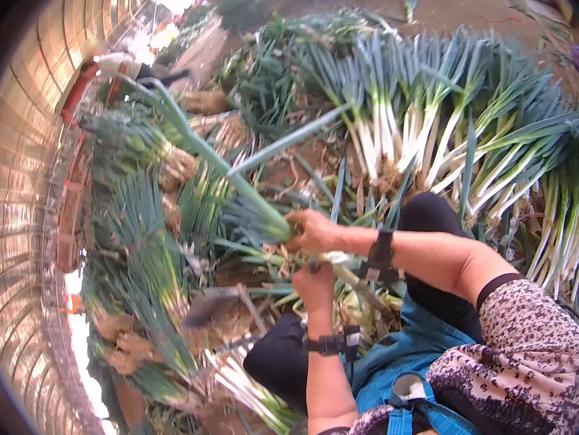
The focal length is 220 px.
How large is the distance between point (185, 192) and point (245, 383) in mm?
1009

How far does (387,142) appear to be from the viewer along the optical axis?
0.767m

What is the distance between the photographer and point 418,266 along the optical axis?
285 mm

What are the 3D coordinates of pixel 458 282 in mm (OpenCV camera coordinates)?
(240, 93, 242)

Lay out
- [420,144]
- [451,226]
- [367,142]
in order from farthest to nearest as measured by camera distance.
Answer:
[367,142]
[420,144]
[451,226]

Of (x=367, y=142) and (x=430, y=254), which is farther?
(x=367, y=142)

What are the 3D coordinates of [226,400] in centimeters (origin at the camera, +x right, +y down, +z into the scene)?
(-43.8, 115.2, 102.3)

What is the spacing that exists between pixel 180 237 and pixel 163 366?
2.879 ft

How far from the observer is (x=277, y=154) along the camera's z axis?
1181 mm

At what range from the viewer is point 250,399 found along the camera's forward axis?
627 mm

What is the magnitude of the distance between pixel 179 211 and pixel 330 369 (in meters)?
1.149

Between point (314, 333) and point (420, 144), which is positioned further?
point (420, 144)

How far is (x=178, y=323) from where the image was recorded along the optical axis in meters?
1.044

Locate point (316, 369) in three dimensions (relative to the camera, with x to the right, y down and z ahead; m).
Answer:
(0.040, 0.252, 0.306)

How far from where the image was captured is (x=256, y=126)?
50.21 inches

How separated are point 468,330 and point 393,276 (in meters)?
0.319

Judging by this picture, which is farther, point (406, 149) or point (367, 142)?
point (367, 142)

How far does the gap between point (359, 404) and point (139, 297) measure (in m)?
1.195

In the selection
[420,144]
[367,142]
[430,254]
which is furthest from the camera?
[367,142]

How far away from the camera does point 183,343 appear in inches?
41.10

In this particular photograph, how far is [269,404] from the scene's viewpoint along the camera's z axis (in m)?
0.596

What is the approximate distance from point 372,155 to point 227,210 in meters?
0.801

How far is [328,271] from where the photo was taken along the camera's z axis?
399 millimetres
